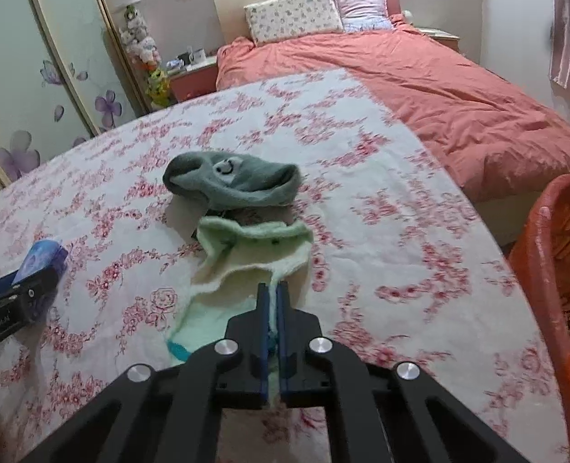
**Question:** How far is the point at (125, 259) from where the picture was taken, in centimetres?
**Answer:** Approximately 18.8 centimetres.

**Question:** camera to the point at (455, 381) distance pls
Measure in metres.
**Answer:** Approximately 0.102 metres.

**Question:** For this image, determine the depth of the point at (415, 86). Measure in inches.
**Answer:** Approximately 35.8 inches.

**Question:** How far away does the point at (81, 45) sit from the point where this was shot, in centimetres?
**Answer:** Approximately 119.2 centimetres.

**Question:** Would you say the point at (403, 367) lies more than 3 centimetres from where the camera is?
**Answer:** Yep.

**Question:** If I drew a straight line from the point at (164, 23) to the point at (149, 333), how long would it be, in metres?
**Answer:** Approximately 2.449 metres.

